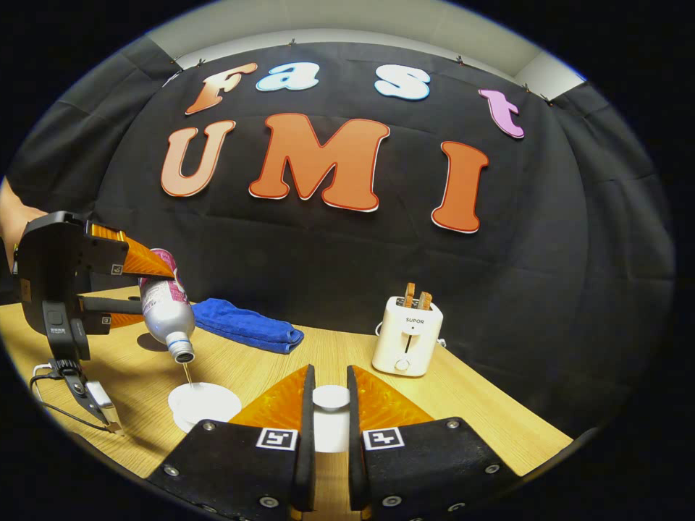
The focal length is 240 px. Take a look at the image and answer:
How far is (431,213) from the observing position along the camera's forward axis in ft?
1.90

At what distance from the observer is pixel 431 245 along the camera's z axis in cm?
59.4

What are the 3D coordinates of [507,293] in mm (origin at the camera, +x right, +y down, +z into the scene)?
(490, 108, 577)

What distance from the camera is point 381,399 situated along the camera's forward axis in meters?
0.10

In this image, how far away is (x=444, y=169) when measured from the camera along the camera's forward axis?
56.1 centimetres

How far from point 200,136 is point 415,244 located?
81.6 centimetres

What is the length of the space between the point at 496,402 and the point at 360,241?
0.54m

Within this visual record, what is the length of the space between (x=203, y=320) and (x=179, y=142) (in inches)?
28.37

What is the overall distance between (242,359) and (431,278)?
527 millimetres

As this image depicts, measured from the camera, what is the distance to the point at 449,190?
56.6 centimetres

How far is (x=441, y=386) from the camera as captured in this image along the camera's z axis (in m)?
0.37

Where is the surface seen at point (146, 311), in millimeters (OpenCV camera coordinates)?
(-215, 62, 173)

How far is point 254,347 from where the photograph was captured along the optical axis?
18.94 inches

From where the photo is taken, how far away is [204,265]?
24.62 inches

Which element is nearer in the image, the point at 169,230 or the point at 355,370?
the point at 355,370

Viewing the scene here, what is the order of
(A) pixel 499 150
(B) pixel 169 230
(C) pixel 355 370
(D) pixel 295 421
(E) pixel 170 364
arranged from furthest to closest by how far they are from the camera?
(B) pixel 169 230, (A) pixel 499 150, (E) pixel 170 364, (C) pixel 355 370, (D) pixel 295 421

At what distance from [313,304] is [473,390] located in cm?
49.1

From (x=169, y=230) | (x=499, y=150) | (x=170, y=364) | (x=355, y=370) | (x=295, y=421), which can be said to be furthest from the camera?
(x=169, y=230)

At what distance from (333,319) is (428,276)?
0.31 m

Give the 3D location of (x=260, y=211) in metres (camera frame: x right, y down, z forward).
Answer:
(-0.241, -0.158, 0.606)

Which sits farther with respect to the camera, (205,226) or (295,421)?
(205,226)

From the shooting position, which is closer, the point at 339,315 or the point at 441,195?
the point at 441,195

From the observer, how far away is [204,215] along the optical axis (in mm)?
606
